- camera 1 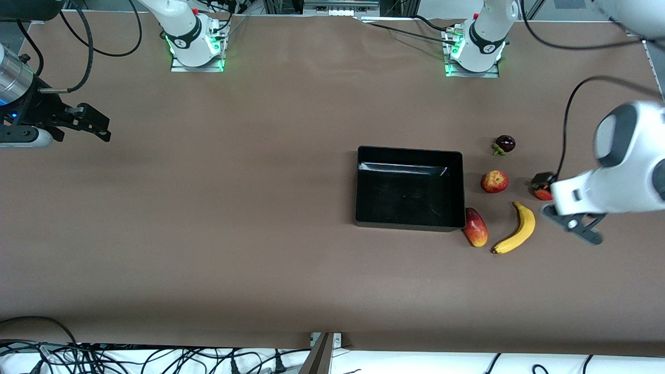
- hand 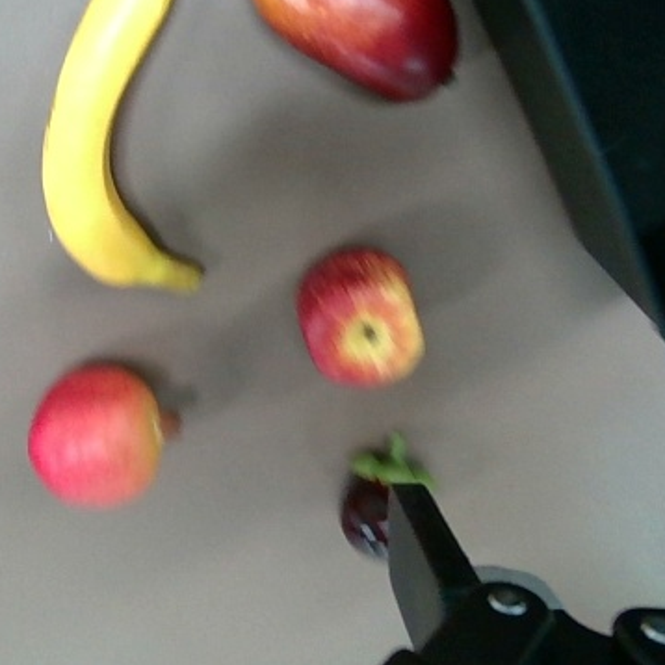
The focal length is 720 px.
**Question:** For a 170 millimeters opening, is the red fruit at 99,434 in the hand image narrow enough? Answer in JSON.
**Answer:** {"result": true}

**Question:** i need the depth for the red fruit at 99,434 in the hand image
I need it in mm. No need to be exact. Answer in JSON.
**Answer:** {"result_mm": 389}

